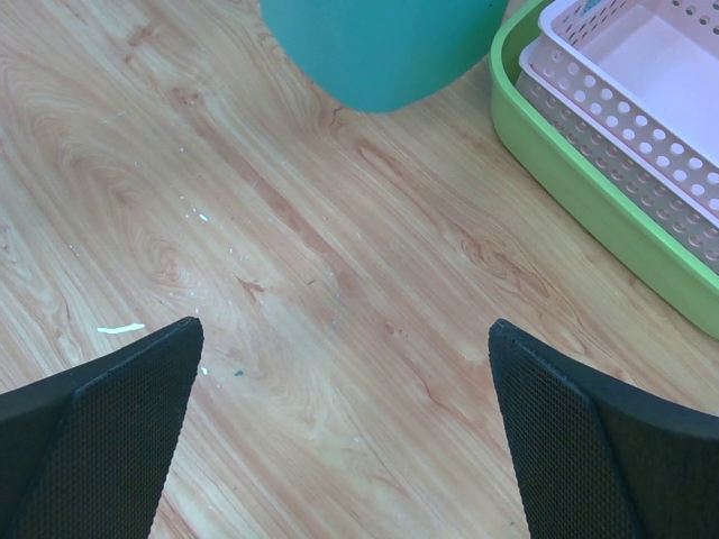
(1) Let me know the depth of the large container at 375,46.
A) 5 inches
B) 9 inches
C) 15 inches
Solution: C)
(2) What distance is there between the spot at pixel 547,28 and the large container at 375,46?
A) 9 inches
B) 5 inches
Solution: B)
(3) Of the two, the spot at pixel 184,83 and the spot at pixel 547,28, which one is farther back?
A) the spot at pixel 184,83
B) the spot at pixel 547,28
Solution: A)
(4) how far past the spot at pixel 648,504 is the spot at pixel 16,262, depth-wise
A) 21 inches
B) 12 inches
C) 7 inches
D) 4 inches
Solution: B)
(5) Which object lies further away from the lens, the spot at pixel 209,28 or the spot at pixel 219,215?
A) the spot at pixel 209,28
B) the spot at pixel 219,215
Solution: A)
(6) Estimate the distance between the camera and the spot at pixel 500,163.
A) 17 inches
B) 12 inches
Solution: A)
